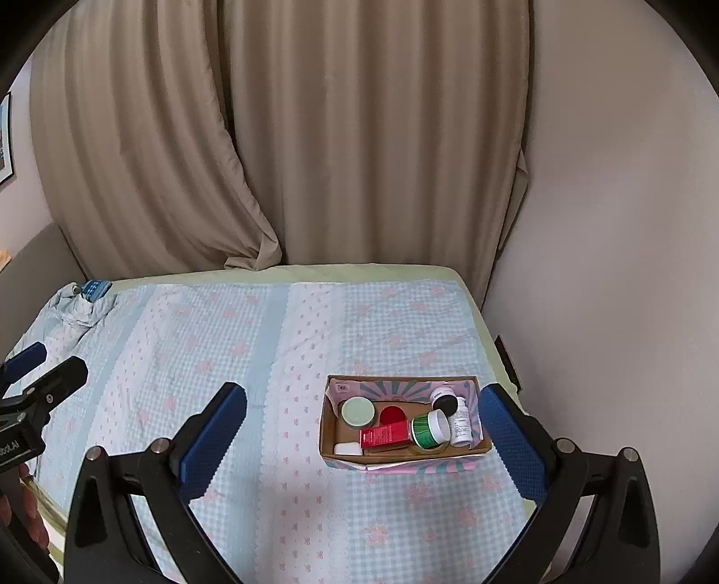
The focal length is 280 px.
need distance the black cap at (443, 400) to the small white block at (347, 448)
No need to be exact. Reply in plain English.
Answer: The black cap at (443, 400) and the small white block at (347, 448) sit about 216 mm from each other.
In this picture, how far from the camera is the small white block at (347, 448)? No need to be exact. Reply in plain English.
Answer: The distance from the camera to the small white block at (347, 448) is 505 mm.
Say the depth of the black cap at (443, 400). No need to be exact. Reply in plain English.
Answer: Relative to the camera, the black cap at (443, 400) sits at a depth of 508 mm.
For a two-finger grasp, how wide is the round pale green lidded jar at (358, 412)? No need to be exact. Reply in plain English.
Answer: The real width of the round pale green lidded jar at (358, 412) is roughly 68 mm.
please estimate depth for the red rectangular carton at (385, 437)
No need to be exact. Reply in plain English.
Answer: The camera sees the red rectangular carton at (385, 437) at a depth of 479 mm.
